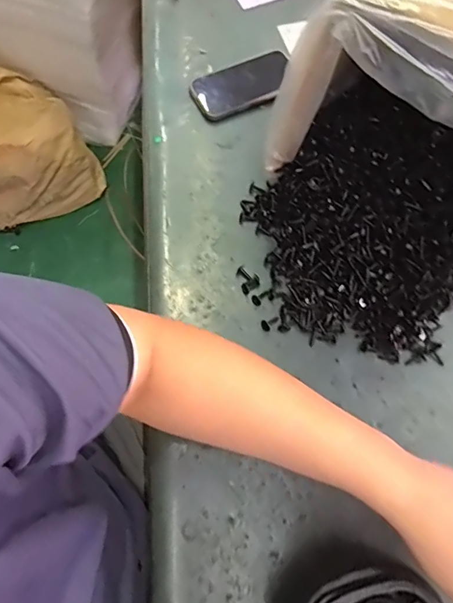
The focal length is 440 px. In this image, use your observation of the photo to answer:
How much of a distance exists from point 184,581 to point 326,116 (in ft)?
1.56

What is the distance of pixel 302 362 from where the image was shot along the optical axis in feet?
1.63

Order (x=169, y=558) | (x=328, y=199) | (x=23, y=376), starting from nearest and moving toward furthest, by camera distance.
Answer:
(x=23, y=376) < (x=169, y=558) < (x=328, y=199)

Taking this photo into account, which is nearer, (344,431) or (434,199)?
(344,431)

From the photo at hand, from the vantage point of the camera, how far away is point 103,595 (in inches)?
15.39

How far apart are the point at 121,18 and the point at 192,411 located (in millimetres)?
1093

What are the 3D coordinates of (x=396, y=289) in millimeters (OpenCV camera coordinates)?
(183, -16, 498)

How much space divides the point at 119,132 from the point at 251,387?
1.26m

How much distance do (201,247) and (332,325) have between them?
0.17 metres

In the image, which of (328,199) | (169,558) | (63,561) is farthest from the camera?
(328,199)

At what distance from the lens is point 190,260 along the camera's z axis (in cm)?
51.7

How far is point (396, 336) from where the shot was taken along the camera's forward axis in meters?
0.50

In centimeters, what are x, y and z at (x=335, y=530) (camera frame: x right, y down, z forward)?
(9.7, 20.3, 45.0)

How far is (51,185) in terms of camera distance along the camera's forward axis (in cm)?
121.8

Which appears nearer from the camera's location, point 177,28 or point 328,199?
point 328,199

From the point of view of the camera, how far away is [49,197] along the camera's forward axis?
1.25 meters

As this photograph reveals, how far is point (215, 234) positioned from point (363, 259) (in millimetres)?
171

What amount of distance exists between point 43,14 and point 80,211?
0.57 m

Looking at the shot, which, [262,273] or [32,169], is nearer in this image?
[262,273]

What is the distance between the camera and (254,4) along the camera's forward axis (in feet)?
2.12

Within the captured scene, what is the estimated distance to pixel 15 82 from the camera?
111.0cm

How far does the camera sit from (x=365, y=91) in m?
0.46

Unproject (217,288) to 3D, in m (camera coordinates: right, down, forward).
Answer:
(-0.011, -0.017, 0.510)
